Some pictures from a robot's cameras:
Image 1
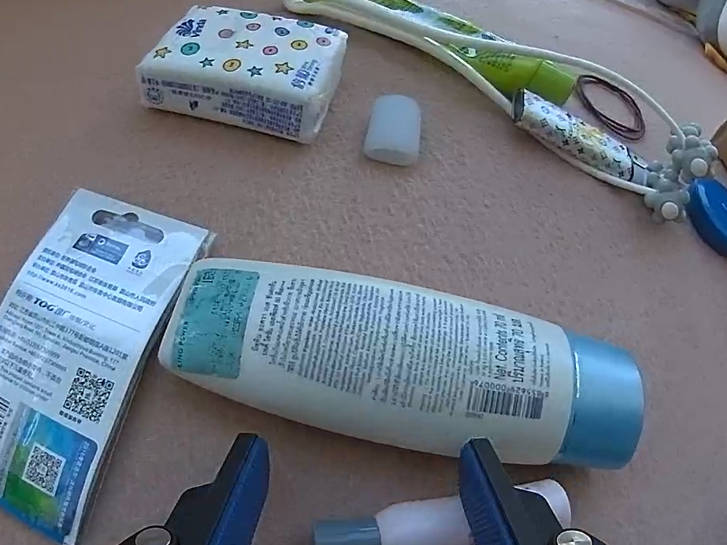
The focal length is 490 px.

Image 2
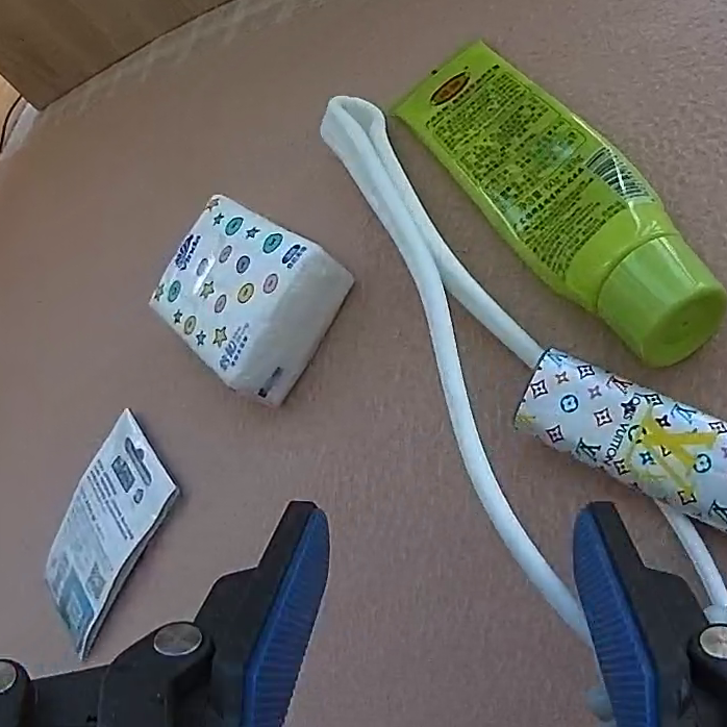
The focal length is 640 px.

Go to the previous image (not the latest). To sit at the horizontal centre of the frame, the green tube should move left.
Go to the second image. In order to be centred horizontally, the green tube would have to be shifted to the left.
